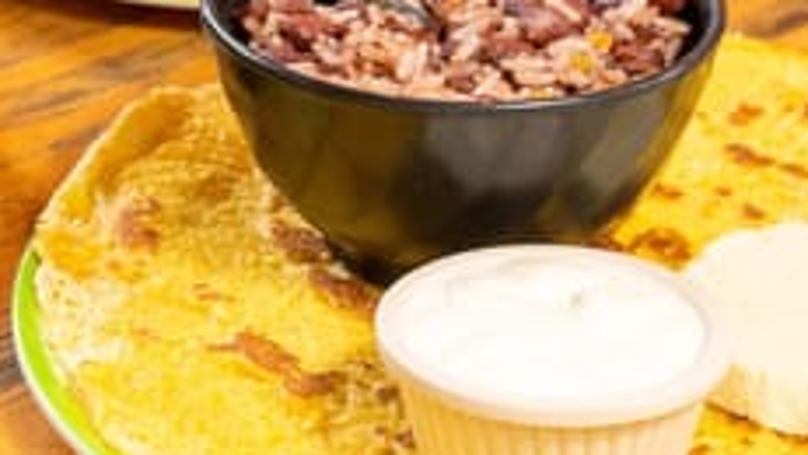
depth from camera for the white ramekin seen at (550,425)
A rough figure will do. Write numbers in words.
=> Eighty centimetres
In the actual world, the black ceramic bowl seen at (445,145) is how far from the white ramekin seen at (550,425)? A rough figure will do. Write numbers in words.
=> Eight centimetres
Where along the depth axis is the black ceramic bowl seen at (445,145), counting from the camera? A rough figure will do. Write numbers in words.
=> Eighty-six centimetres
